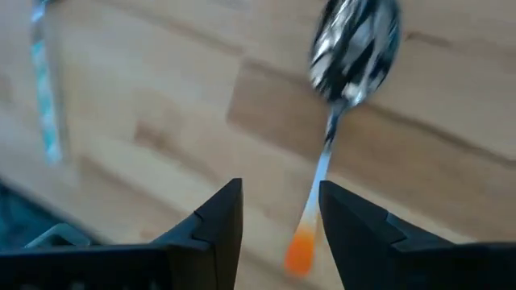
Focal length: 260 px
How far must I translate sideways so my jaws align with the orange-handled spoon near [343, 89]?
right: 1.0 inches
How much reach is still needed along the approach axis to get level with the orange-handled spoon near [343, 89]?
0.9 inches
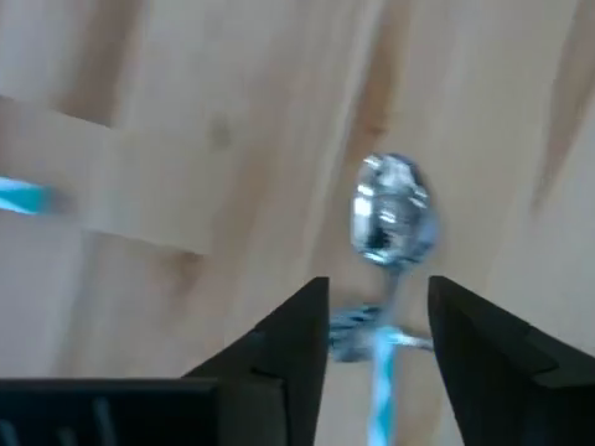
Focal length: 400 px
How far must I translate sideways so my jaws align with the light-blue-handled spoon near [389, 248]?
right: 0.4 inches
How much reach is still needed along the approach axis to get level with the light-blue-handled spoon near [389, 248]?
2.9 inches
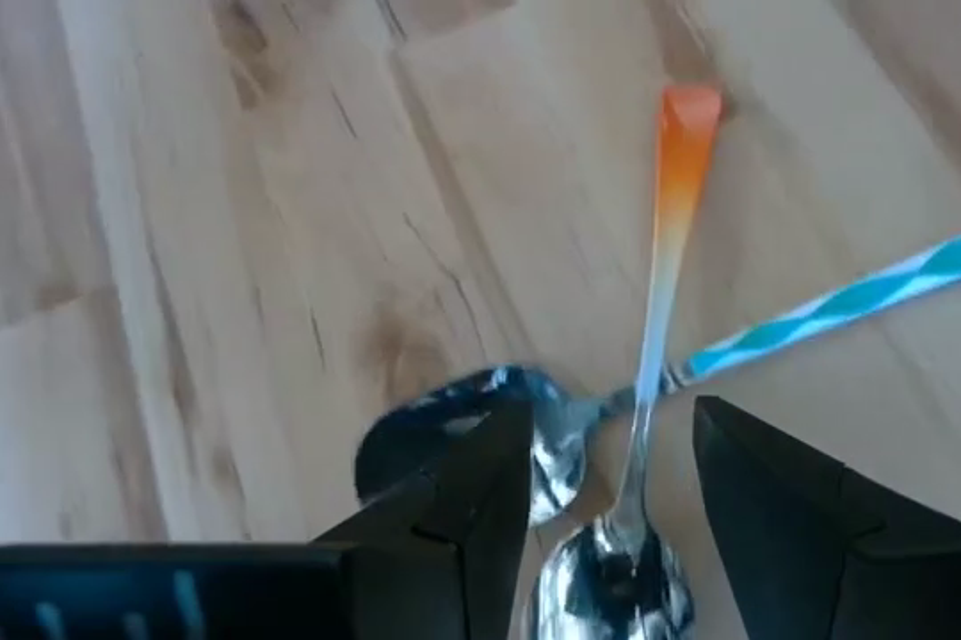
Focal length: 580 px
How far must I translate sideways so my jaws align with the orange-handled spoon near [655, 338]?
right: 0.5 inches
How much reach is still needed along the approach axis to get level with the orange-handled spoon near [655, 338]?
1.5 inches
